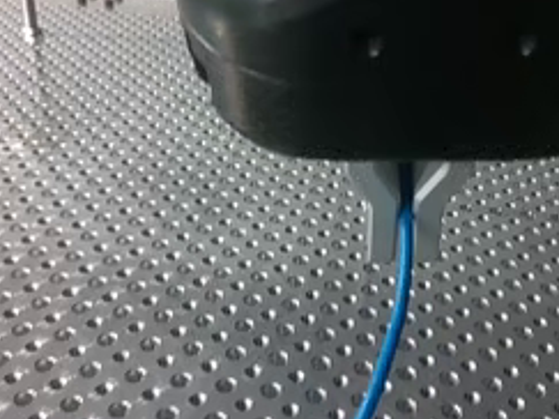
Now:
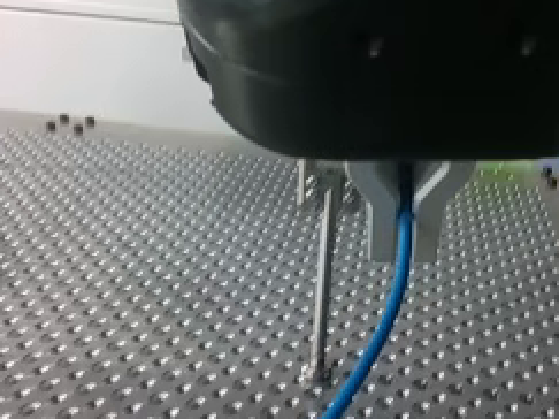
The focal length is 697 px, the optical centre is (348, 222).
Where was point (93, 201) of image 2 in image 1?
[142, 65]
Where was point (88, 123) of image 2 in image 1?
out of view
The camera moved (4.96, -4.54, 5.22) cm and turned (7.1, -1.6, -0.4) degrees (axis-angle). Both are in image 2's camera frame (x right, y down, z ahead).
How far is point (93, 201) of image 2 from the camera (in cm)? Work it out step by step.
Match in image 1: (142, 65)
Lens distortion: small
Without the rotation = (142, 65) rotated by (-7.1, 1.6, 0.4) degrees = (168, 153)
Parallax in x = 168 - 93 = 75 px
Pixels from centre = 168 - 348 = -180 px
Depth = (focal length · move right - pixels from centre · move ahead) / parallax = (697 · 4.96 - (-180) · 5.22) / 75 = (3457.12 - (-939.6)) / 75 = 4396.72 / 75 = 58.6 cm
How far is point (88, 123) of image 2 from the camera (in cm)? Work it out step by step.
Match in image 1: out of view, so can't triangulate
Depth by eye ≈ 76.0 cm
